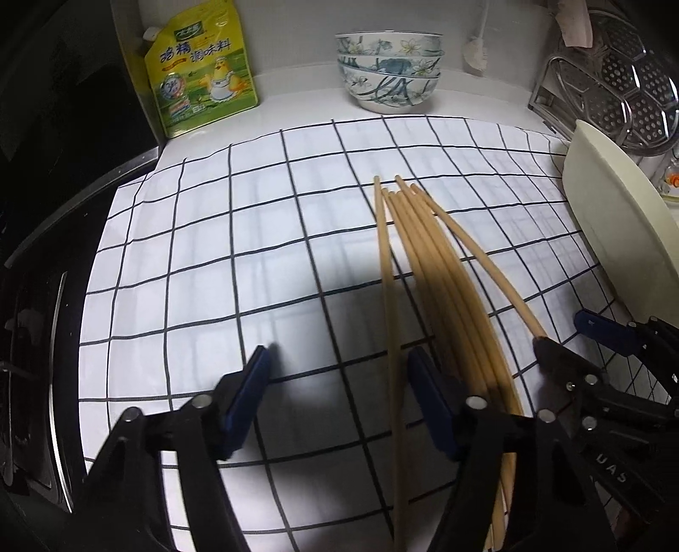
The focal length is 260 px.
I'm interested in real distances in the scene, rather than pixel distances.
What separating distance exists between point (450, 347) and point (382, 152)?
6.42 inches

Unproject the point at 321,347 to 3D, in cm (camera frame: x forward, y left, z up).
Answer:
(12.8, 0.9, -3.1)

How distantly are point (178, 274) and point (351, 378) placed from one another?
125 millimetres

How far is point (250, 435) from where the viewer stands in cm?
10.5

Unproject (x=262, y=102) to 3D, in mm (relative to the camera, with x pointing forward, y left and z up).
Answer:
(274, 103, 243)

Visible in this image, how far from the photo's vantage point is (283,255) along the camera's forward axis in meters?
0.153

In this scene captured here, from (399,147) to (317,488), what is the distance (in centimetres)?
24.9

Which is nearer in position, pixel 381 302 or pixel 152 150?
pixel 381 302

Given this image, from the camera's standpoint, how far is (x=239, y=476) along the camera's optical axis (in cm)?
9.4

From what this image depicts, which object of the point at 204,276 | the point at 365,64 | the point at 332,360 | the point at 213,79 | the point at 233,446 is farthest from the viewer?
the point at 213,79

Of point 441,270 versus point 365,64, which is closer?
point 441,270

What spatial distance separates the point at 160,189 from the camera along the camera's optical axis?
6.93 inches

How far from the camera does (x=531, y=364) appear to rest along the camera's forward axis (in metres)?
0.119

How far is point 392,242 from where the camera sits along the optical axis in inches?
6.22

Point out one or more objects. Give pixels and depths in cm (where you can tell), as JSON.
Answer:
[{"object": "basin", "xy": [615, 221]}, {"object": "chopsticks", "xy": [428, 271], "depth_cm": 14.6}]

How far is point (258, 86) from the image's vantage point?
26.0 cm

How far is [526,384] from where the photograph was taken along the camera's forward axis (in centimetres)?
11.4

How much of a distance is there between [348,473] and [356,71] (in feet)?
1.045
